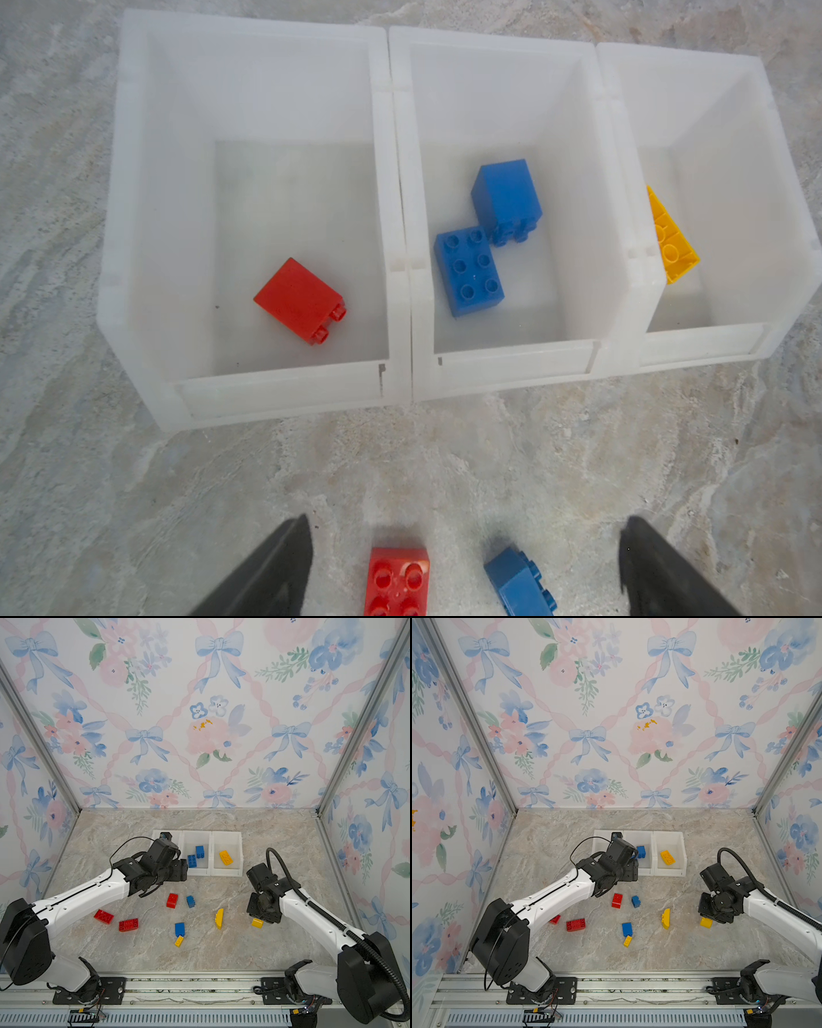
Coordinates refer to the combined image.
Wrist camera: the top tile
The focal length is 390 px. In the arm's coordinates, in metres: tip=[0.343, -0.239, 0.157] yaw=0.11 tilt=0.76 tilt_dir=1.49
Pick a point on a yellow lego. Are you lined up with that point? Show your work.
Yellow lego: pixel (670, 243)
Going straight down, the gripper lands at: (417, 479)
Error right in the image: about 0.179 m
Error up in the image: about 0.147 m
Image right, in the arm's axes = (cos(yaw), sin(yaw)) = (cos(0.11), sin(0.11)) = (0.994, 0.110)
Image up, in the arm's axes = (-sin(yaw), cos(yaw)) = (-0.110, 0.994)
Move = error right * image right + error up * image up = 0.179 * (0.994, 0.110) + 0.147 * (-0.110, 0.994) = (0.162, 0.166) m
Target = tip + move = (0.343, -0.239) + (0.162, 0.166) = (0.505, -0.073) m
Distance to move = sqrt(0.162^2 + 0.166^2) = 0.232 m
Lined up (within 0.02 m)? 0.232 >= 0.02, so no
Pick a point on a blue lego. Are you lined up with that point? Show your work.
Blue lego: pixel (521, 599)
Going straight down, the gripper lands at: (417, 479)
Error right in the image: about 0.051 m
Error up in the image: about -0.053 m
Image right, in the arm's axes = (cos(yaw), sin(yaw)) = (cos(0.11), sin(0.11)) = (0.994, 0.110)
Image up, in the arm's axes = (-sin(yaw), cos(yaw)) = (-0.110, 0.994)
Move = error right * image right + error up * image up = 0.051 * (0.994, 0.110) + (-0.053) * (-0.110, 0.994) = (0.057, -0.047) m
Target = tip + move = (0.343, -0.239) + (0.057, -0.047) = (0.400, -0.286) m
Distance to move = sqrt(0.057^2 + (-0.047)^2) = 0.074 m
Lined up (within 0.02 m)? 0.074 >= 0.02, so no
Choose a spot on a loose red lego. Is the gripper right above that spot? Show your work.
Loose red lego: pixel (396, 595)
Going straight down, the gripper lands at: (417, 479)
Error right in the image: about -0.011 m
Error up in the image: about -0.051 m
Image right, in the arm's axes = (cos(yaw), sin(yaw)) = (cos(0.11), sin(0.11)) = (0.994, 0.110)
Image up, in the arm's axes = (-sin(yaw), cos(yaw)) = (-0.110, 0.994)
Move = error right * image right + error up * image up = -0.011 * (0.994, 0.110) + (-0.051) * (-0.110, 0.994) = (-0.005, -0.052) m
Target = tip + move = (0.343, -0.239) + (-0.005, -0.052) = (0.338, -0.291) m
Distance to move = sqrt((-0.005)^2 + (-0.052)^2) = 0.052 m
Lined up (within 0.02 m)? 0.052 >= 0.02, so no
